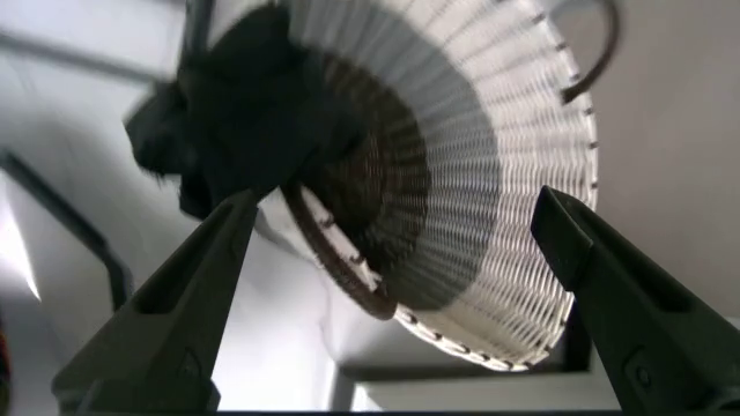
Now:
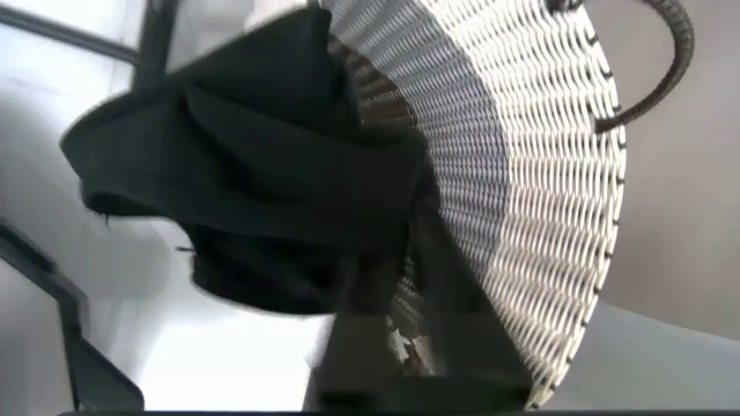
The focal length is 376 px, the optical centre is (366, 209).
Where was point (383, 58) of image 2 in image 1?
[378, 66]
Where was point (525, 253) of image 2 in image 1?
[519, 229]
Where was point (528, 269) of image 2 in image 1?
[523, 244]
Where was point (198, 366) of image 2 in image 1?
[230, 357]
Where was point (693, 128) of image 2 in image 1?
[709, 113]
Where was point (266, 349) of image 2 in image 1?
[293, 344]
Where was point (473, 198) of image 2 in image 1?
[471, 185]
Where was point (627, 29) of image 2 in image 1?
[631, 26]
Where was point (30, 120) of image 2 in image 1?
[93, 140]
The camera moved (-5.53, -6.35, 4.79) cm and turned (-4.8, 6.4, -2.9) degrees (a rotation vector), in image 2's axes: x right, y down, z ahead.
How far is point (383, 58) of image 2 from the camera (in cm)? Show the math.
Match in image 1: (378, 66)
Lens distortion: small
With the camera's turn undone = (378, 66) rotated by (4.8, -6.4, 2.9) degrees = (344, 28)
Parallax in x = 344 - 383 = -39 px
Pixels from centre = 344 - 366 = -22 px
Depth = (focal length * move right - pixels from centre * move ahead) / parallax = (376 * (-5.53) - (-22) * 4.79) / (-39) = (-2079.28 - (-105.38)) / (-39) = -1973.9 / (-39) = 50.6 cm
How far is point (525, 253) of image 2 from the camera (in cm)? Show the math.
Match in image 1: (519, 229)
Lens distortion: small
With the camera's turn undone = (519, 229) rotated by (4.8, -6.4, 2.9) degrees = (471, 204)
Parallax in x = 471 - 525 = -54 px
Pixels from centre = 471 - 366 = 105 px
Depth = (focal length * move right - pixels from centre * move ahead) / parallax = (376 * (-5.53) - 105 * 4.79) / (-54) = (-2079.28 - 502.95) / (-54) = -2582.23 / (-54) = 47.8 cm
